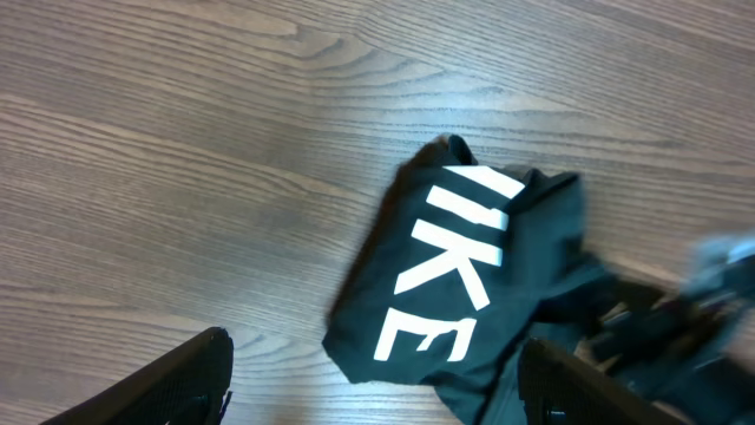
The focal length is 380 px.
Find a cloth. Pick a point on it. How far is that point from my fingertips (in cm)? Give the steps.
Where the fingertips would meet: at (375, 349), depth ~ 9.5 cm
Cloth: at (476, 267), depth ~ 33.1 cm
Ahead = object depth - fingertip depth = 33.1 - 9.5 = 23.6 cm
Right of the fingertips ~ 8.5 cm
Down from the fingertips ~ 1.3 cm
Straight-line distance = sqrt(ahead**2 + right**2 + down**2) = sqrt(23.6**2 + 8.5**2 + 1.3**2) = 25.1 cm
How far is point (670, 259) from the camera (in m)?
0.387
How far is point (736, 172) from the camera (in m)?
0.373
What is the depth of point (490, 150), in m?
0.352
